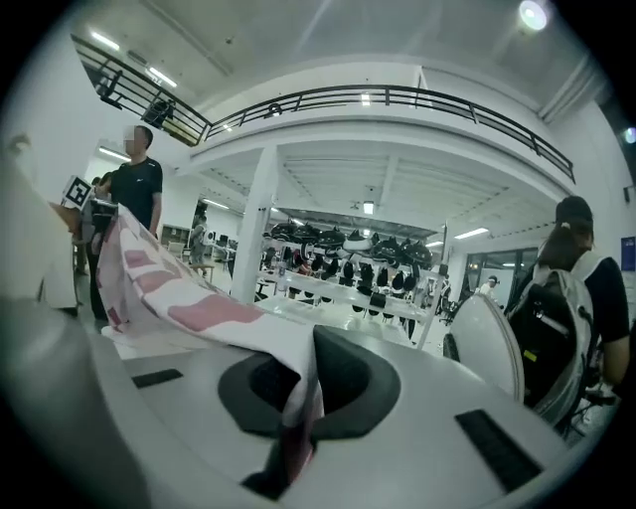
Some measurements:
Prompt: Ranking pixel (293,254) and pixel (340,122) by distance from the camera, which comes out farther?
Response: Probably pixel (293,254).

Prompt: Ranking pixel (373,118) and pixel (277,118) by distance from the camera, which comes out farther?
Response: Probably pixel (277,118).

Prompt: Ranking pixel (253,128) and pixel (329,118) by distance from the camera, which comes out farther?
Response: Probably pixel (253,128).

Prompt: Compute the depth of pixel (360,123) in camera coordinates. A rough figure will do.
Response: Roughly 133 cm from the viewpoint.

Prompt: How far off is pixel (340,122) from pixel (373,118)? A rough figure will do.
Response: Estimated: 37 cm.

